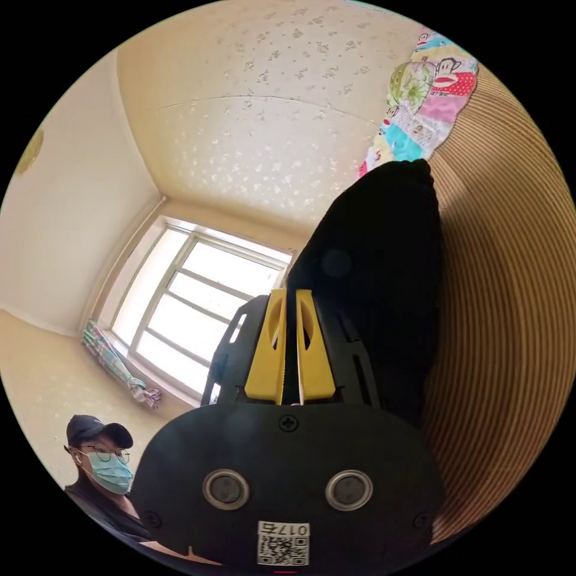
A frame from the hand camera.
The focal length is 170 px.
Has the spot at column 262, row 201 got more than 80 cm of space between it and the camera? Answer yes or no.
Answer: Yes.
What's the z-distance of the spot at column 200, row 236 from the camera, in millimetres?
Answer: 1976 mm.
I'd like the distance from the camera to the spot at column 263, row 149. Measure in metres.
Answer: 1.009 m.
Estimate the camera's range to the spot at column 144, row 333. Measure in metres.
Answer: 1.564 m.
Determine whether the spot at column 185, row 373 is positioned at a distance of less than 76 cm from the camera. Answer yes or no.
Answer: No.
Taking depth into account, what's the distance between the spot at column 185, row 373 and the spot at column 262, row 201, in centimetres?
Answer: 196.0 cm.
